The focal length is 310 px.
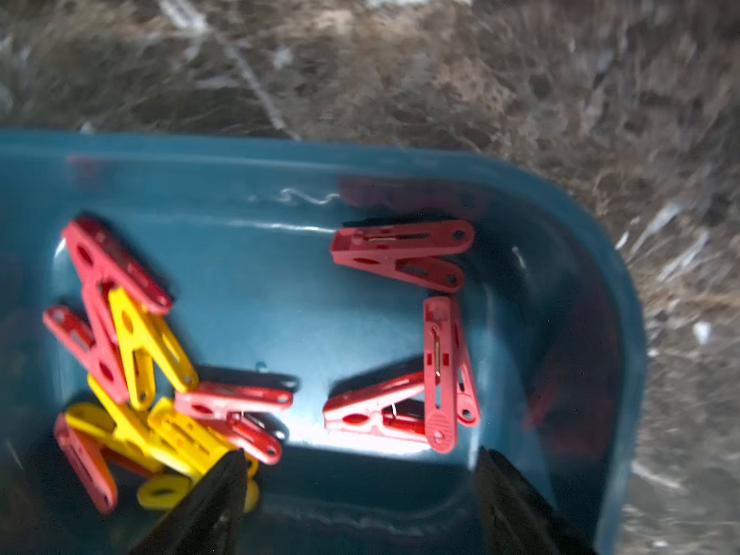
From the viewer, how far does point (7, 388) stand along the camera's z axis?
139 millimetres

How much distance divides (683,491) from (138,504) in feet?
0.862

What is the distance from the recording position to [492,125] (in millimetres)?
134

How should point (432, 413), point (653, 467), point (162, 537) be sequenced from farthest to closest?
point (653, 467) > point (432, 413) > point (162, 537)

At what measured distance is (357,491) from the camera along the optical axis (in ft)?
0.503

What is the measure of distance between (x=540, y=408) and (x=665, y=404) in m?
0.074

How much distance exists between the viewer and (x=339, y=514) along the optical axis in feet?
0.501

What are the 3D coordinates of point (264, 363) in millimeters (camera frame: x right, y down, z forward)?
(-52, 39, 150)

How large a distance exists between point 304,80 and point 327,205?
0.176ft

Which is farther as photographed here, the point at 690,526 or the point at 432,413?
the point at 690,526

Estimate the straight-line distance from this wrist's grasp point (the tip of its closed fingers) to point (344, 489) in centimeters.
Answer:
7.6

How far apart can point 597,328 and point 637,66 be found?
10.9cm

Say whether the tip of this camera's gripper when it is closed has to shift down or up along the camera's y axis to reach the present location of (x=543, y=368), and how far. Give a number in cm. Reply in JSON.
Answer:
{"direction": "up", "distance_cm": 2.2}

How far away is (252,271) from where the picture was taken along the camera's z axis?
0.144m

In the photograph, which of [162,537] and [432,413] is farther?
[432,413]

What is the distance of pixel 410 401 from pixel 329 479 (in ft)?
0.187

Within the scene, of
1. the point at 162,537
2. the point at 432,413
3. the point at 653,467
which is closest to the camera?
the point at 162,537

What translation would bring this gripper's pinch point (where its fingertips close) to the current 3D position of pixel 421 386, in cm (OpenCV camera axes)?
(2.5, -0.9, 4.1)

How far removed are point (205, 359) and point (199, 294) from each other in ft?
0.100

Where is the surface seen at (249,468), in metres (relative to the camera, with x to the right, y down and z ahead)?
(-0.034, 0.050, 0.085)

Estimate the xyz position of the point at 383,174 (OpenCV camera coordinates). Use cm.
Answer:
(0.3, -2.3, 7.5)

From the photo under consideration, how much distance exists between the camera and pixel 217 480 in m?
0.074

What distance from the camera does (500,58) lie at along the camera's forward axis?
0.131m

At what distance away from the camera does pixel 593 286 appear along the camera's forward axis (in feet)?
0.262

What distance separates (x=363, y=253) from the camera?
4.92 inches

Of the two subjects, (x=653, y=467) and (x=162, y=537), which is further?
(x=653, y=467)

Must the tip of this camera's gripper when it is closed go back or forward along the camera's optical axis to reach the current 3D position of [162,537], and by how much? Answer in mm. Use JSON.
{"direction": "back", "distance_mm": 36}
